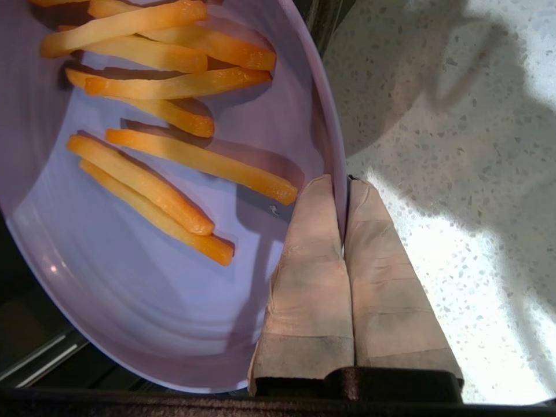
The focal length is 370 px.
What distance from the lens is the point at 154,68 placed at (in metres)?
0.157

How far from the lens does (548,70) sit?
155mm

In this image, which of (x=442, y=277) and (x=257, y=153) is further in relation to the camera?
(x=442, y=277)

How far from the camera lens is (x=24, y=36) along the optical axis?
17.1cm

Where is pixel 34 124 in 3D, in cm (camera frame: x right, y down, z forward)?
(-11.7, -4.0, 18.7)

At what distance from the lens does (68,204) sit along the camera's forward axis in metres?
0.193

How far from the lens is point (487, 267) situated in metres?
0.195

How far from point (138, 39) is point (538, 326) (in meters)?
0.240

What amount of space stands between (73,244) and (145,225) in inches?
1.42

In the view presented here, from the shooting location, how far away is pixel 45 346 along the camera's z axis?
0.221 meters

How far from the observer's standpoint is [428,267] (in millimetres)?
215

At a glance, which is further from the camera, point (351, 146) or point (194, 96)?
point (351, 146)

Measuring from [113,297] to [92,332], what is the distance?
1.7 cm

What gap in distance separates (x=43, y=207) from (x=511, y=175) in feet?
0.754

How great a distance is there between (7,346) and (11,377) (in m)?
0.017

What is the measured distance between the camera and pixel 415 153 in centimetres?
19.7

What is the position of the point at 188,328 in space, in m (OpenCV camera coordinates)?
(-0.042, 0.056, 0.178)

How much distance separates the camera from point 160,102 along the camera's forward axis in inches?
6.41

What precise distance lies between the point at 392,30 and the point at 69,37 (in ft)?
0.484

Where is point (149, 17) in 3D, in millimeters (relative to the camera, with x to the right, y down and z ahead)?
(-50, -75, 151)
